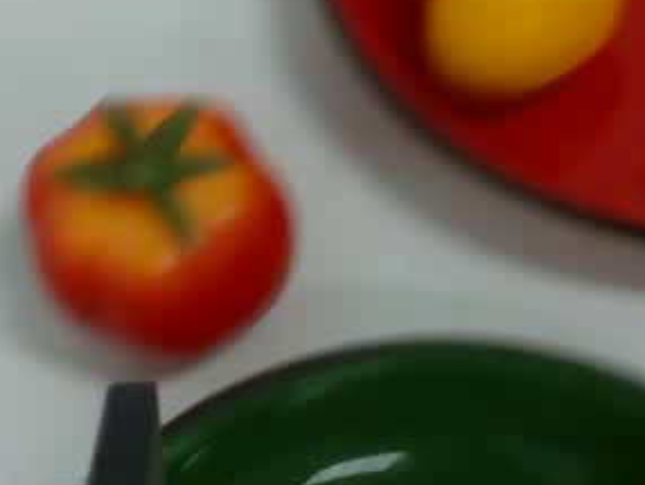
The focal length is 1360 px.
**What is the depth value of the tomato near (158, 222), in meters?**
about 0.338 meters

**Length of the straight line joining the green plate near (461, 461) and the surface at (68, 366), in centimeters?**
about 11.2 centimeters

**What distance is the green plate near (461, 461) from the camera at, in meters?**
about 0.354 meters

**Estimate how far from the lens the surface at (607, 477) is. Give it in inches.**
about 13.7 inches

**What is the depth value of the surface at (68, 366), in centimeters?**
about 38.1 centimeters

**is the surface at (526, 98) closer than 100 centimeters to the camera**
yes

